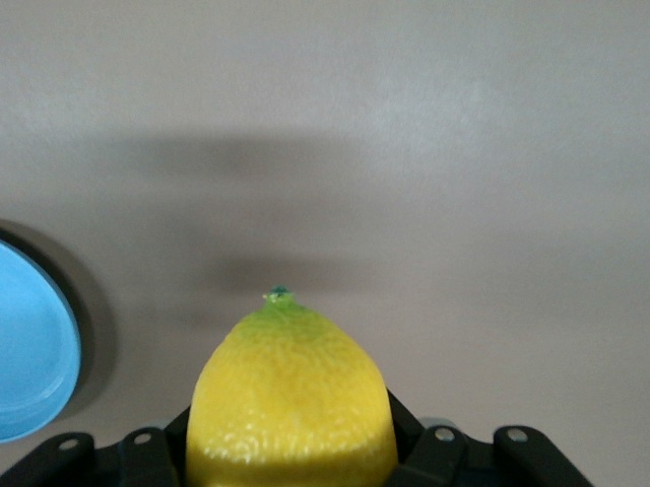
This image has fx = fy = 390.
Depth of the surface at column 311, row 352 from the viewer (cm)? Leave out the unit.
10.5

Compute the depth of the surface at column 254, row 29 in camera coordinates. Measure in cm. Leave out the unit.
27.6

What's the z-distance of the surface at column 382, row 317 from the camera (cm)? Leave out the unit.
33.5

